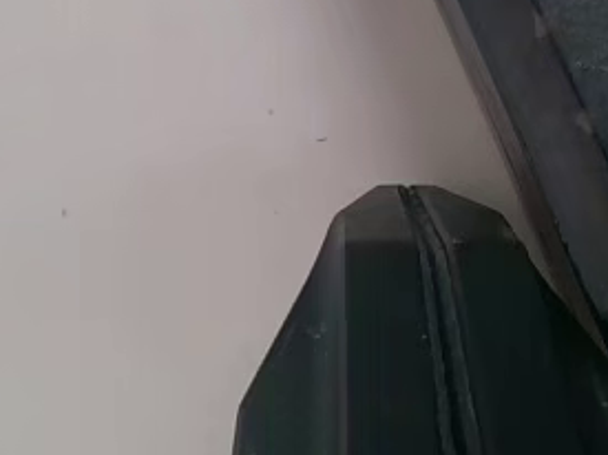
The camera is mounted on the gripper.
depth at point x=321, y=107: 104 mm
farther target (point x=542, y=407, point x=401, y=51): point x=401, y=51
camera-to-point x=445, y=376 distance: 66 mm
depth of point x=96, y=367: 103 mm
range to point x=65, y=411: 103 mm
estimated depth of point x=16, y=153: 111 mm
